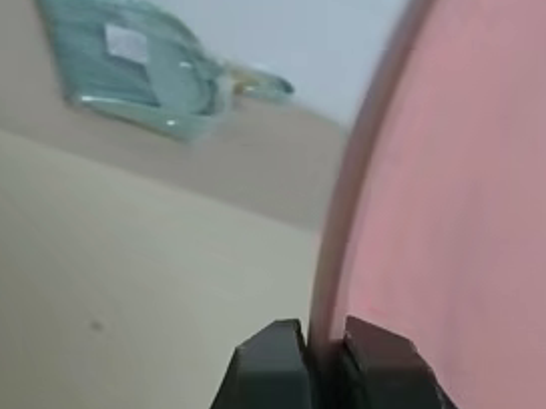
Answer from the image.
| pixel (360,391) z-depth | 3in. |
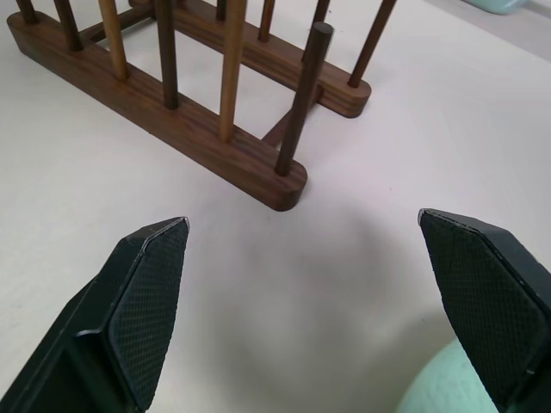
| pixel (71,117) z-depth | 8in. |
